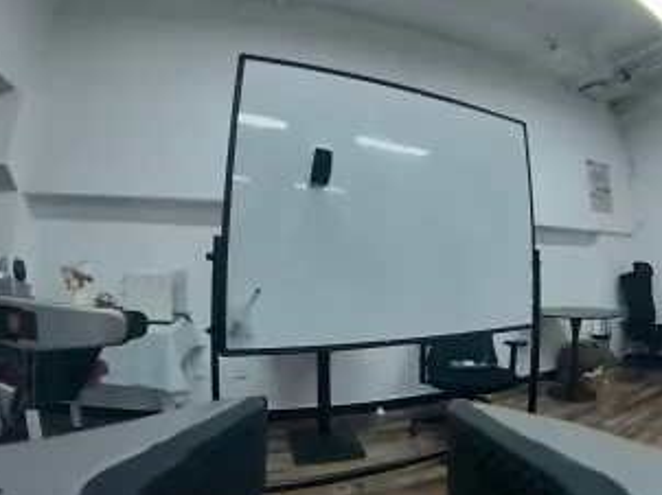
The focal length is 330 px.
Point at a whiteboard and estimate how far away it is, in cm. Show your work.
Position in the image: (382, 209)
Edges: (374, 77), (374, 347)
Span in the image = 347 - 77 = 270 px
True span ≈ 92.6 cm
Depth = focal length · true span / span in the image = 330 · 92.6 / 270 = 113.2 cm
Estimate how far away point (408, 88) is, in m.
1.17
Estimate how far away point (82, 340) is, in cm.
18.1
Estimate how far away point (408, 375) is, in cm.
243.1
